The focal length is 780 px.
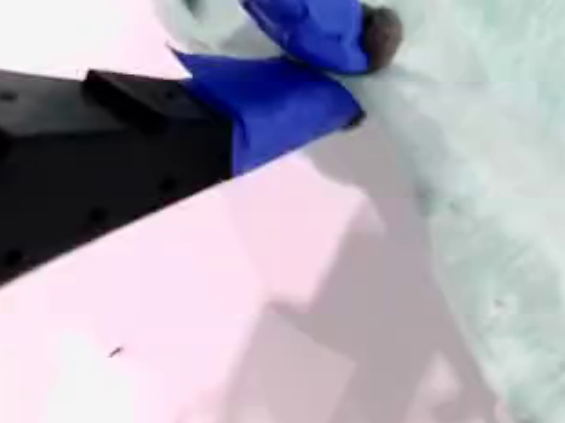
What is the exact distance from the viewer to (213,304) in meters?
0.199

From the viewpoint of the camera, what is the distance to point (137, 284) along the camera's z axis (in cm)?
22.1

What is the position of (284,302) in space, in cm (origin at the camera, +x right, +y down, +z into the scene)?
(0.1, 2.2, 18.3)

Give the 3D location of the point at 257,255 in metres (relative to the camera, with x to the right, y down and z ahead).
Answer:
(-0.005, 0.011, 0.192)

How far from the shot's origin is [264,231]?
0.629 ft

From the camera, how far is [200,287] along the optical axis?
203mm

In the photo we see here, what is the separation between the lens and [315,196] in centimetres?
18.2

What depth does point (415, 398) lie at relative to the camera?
155 millimetres

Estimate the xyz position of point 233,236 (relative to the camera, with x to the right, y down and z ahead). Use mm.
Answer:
(-11, 6, 199)

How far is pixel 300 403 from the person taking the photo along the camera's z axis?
0.574 feet

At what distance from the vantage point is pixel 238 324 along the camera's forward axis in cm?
19.2

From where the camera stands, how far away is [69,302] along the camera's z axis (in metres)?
0.241
